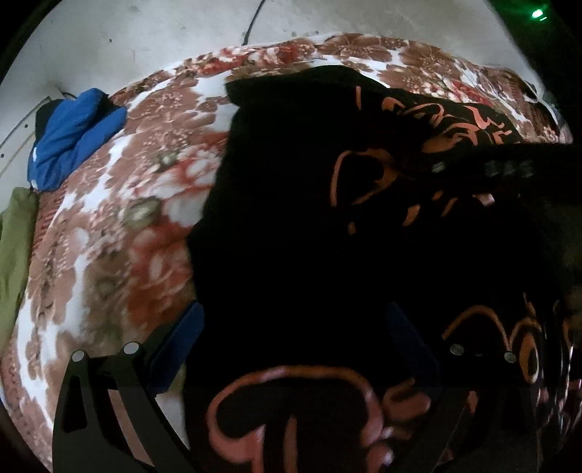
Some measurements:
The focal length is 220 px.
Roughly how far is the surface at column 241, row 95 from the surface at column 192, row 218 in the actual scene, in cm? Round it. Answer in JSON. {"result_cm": 15}
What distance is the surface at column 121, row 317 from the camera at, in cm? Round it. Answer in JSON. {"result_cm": 14}
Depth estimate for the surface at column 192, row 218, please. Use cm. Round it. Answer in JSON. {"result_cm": 19}
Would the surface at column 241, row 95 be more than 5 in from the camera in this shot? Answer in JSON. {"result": true}
